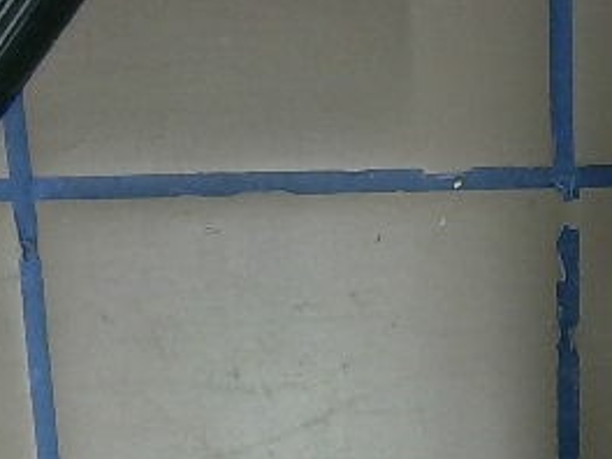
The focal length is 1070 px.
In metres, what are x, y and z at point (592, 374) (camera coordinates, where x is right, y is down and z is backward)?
(0.130, 0.065, -0.476)

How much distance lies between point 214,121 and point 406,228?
0.314ft

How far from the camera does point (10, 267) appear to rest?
508mm

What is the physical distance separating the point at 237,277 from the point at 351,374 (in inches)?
2.65

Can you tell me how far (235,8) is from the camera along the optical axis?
1.594 ft

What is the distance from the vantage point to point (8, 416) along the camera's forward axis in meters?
0.515

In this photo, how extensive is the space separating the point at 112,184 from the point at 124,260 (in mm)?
34

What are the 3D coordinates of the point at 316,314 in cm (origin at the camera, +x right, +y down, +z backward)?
(0.5, 3.8, -49.2)

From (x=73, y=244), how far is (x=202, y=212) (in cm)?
6.0

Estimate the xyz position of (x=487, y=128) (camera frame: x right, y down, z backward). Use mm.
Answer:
(80, -45, -474)

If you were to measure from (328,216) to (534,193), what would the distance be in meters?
0.092

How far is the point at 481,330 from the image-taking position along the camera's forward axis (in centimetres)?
48.2

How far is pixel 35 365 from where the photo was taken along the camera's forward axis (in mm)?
511

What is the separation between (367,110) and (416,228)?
0.056 meters

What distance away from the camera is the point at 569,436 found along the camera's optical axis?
0.479 meters

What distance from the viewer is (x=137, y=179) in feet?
1.630

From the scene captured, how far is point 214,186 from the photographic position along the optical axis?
19.38 inches

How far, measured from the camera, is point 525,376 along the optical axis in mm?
480
